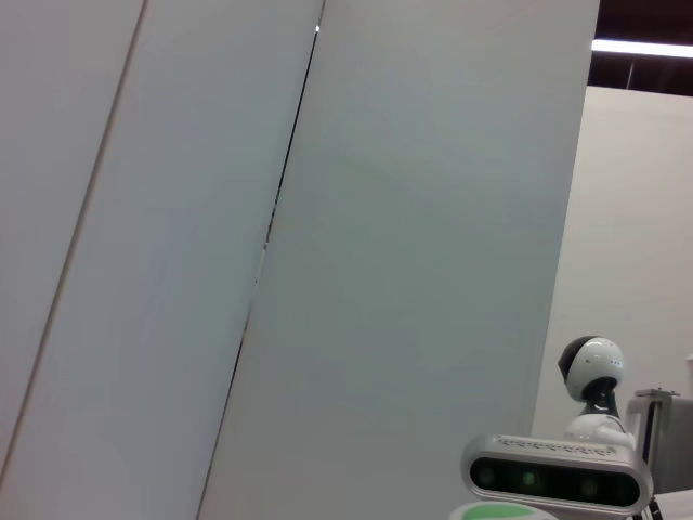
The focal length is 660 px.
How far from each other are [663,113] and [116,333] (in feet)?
13.13

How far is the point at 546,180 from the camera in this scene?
86.2cm

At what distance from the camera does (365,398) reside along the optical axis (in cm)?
86.4

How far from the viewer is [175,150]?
0.64 m

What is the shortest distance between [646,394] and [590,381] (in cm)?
38.8

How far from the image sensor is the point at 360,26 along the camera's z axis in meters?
0.94

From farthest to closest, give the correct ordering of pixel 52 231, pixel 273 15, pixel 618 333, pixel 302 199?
pixel 618 333 > pixel 302 199 > pixel 273 15 > pixel 52 231

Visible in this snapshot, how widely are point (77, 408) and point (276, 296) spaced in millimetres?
373

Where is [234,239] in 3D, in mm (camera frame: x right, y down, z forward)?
(-129, -28, 808)

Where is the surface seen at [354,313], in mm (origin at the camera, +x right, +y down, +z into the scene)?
(20, 68, 883)

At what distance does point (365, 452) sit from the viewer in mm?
852

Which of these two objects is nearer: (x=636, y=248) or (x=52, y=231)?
(x=52, y=231)

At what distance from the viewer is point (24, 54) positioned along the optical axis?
1.496 feet

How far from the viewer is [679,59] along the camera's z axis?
190.82 inches

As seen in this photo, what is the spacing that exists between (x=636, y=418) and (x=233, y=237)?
2.58 meters

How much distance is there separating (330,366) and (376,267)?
14.7 centimetres

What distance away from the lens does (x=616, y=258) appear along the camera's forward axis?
369.6cm

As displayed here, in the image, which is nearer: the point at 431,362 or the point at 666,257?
the point at 431,362

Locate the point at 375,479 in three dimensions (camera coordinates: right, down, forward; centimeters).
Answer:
(4.6, 27.6, 84.4)

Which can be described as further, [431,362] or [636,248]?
[636,248]

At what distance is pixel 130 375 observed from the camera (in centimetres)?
63.8

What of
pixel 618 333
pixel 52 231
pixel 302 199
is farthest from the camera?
pixel 618 333

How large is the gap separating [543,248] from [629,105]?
3.51 meters
